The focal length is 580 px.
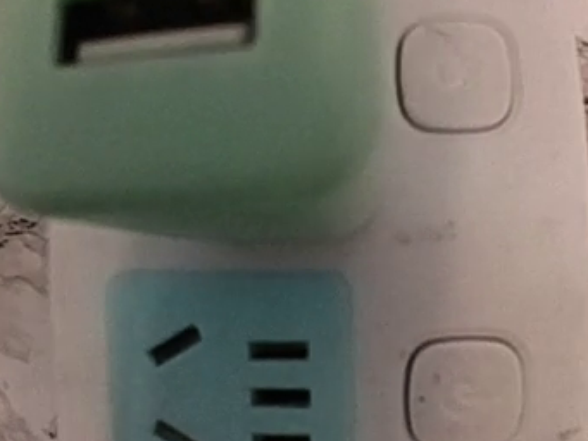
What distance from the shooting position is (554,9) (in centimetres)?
7.0

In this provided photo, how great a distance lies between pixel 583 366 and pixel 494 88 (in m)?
0.038

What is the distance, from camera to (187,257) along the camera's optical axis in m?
0.072

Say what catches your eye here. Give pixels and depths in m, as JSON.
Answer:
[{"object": "green adapter", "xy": [178, 12], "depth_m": 0.045}, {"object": "free light-blue socket", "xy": [230, 391], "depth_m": 0.071}, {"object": "white power strip", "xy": [488, 305], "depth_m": 0.069}]

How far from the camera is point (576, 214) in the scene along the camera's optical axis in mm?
69

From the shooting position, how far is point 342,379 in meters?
0.070

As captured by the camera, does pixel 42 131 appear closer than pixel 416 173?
Yes

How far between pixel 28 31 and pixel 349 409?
0.055 m

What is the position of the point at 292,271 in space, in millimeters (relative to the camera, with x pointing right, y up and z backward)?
(0, -6, -71)

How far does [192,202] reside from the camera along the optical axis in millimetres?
45

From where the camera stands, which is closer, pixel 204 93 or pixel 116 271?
pixel 204 93

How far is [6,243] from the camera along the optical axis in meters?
0.122

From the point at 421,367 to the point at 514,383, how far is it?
0.48 inches

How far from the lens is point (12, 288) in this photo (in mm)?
121

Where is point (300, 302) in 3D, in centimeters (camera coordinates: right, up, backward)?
(0.1, -1.0, -7.1)

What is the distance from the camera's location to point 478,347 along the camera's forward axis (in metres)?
0.068

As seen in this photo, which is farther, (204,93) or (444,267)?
(444,267)

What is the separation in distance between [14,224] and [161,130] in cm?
9.5
